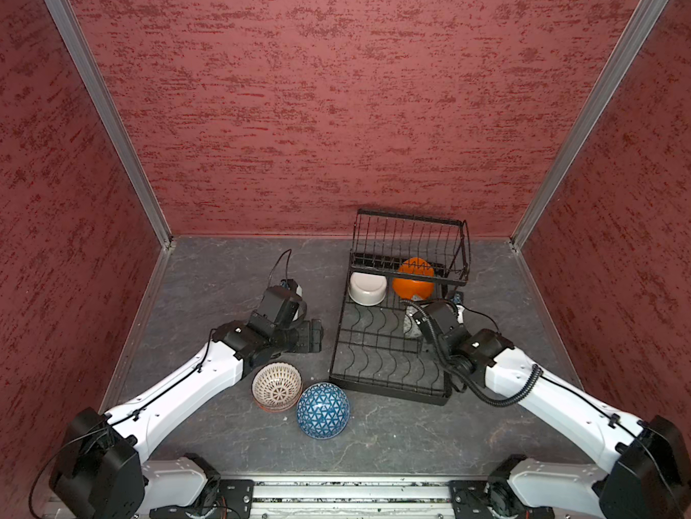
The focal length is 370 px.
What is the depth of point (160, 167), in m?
1.07
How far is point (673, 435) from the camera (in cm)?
42.1
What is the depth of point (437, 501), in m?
0.76
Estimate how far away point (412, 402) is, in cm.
88.2
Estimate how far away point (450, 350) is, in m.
0.62
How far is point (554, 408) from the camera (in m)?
0.48
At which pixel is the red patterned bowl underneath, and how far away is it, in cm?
(268, 408), 81.8 cm
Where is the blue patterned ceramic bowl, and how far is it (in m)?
(323, 410), 0.843 m
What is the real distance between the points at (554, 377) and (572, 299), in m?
0.62
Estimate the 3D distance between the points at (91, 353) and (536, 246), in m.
1.30
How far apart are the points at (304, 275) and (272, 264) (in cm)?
12.1
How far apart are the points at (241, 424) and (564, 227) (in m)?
1.02
